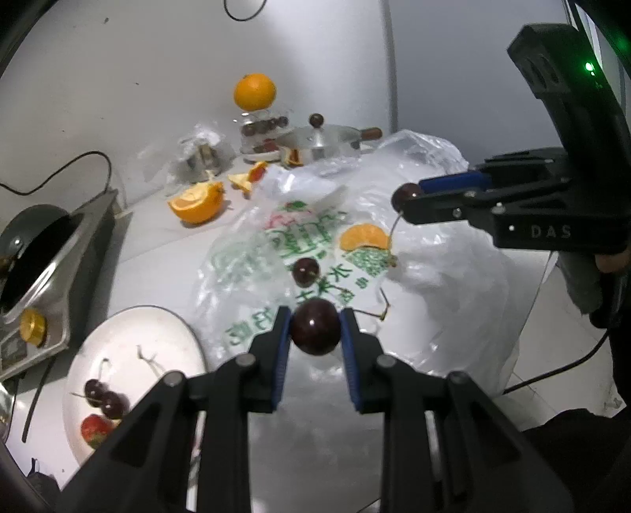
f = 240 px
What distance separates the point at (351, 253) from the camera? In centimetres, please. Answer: It's roughly 26.2 centimeters from the lens.
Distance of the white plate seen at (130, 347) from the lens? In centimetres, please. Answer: Approximately 17.7 centimeters.
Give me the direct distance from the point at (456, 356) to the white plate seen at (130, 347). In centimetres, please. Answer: Straight line: 30.0 centimeters.
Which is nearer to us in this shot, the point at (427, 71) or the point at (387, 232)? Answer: It's the point at (387, 232).
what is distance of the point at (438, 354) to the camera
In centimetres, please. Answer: I'd say 16.2 centimeters.
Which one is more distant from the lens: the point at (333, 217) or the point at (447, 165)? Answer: The point at (333, 217), it's more distant.
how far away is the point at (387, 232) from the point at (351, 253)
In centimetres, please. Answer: I get 4.9 centimeters.
